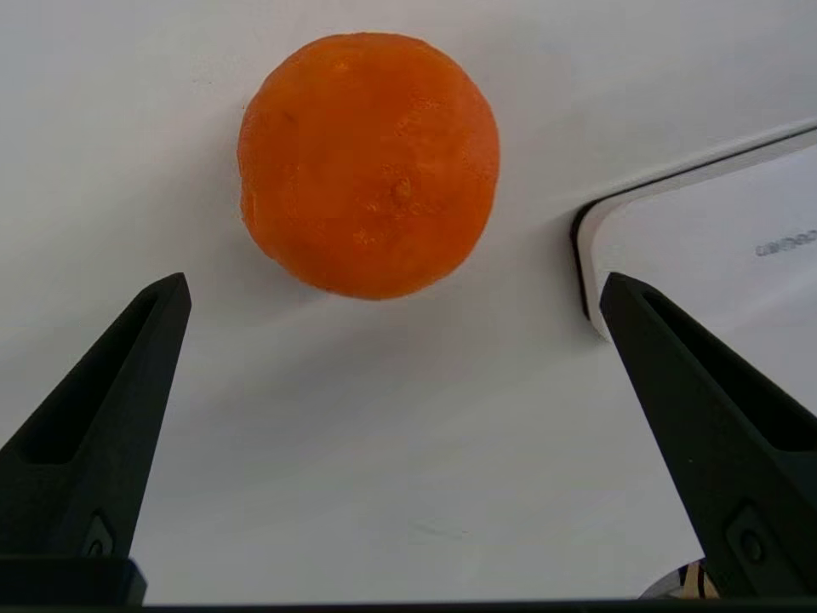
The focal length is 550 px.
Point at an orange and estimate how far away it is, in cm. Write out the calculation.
Location: (369, 166)
Edges: (368, 32), (368, 299)
Size in the image = 299 - 32 = 267 px
Actual size ≈ 6.5 cm
Depth = focal length * actual size / size in the image = 550 * 6.5 / 267 = 13.4 cm
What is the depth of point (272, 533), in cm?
24.8
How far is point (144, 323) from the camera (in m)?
0.103
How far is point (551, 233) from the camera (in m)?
0.214
